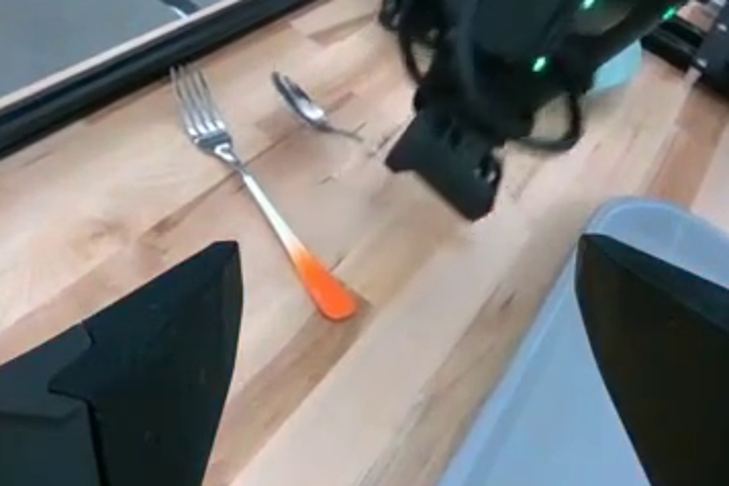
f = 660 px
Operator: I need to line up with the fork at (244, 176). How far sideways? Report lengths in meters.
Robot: left: 0.079 meters
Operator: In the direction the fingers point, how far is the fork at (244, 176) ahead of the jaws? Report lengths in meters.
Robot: approximately 0.303 meters
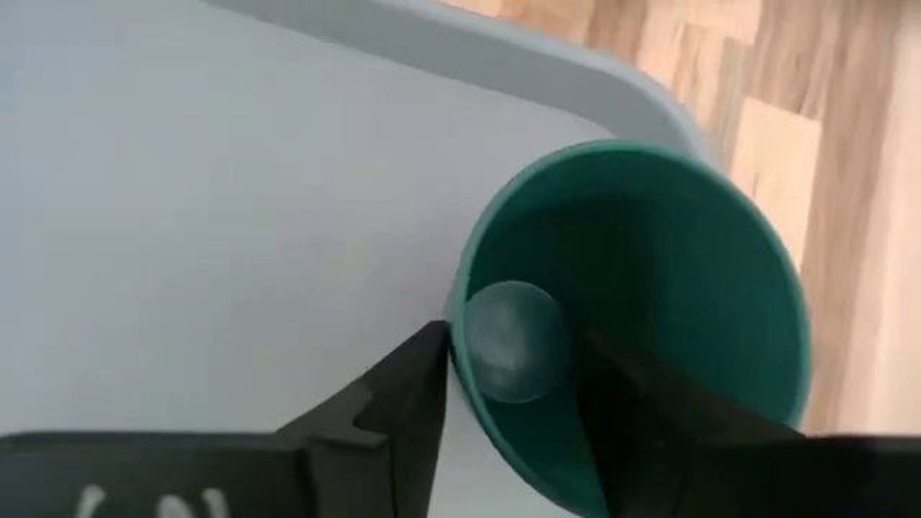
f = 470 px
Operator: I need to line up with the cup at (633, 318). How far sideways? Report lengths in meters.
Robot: right: 0.036 meters
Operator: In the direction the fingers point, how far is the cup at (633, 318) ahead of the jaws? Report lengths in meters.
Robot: approximately 0.020 meters
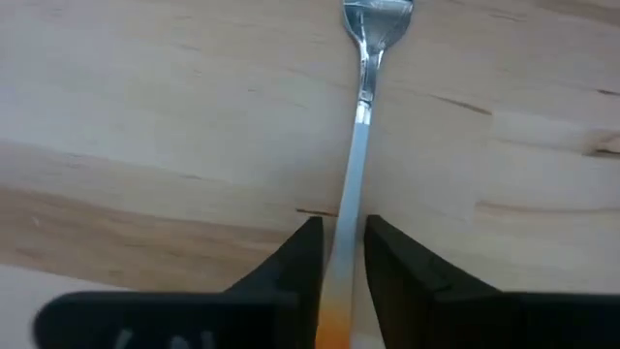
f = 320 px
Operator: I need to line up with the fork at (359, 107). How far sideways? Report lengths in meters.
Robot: right: 0.005 meters
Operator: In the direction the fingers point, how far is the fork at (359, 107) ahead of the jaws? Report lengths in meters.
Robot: approximately 0.012 meters
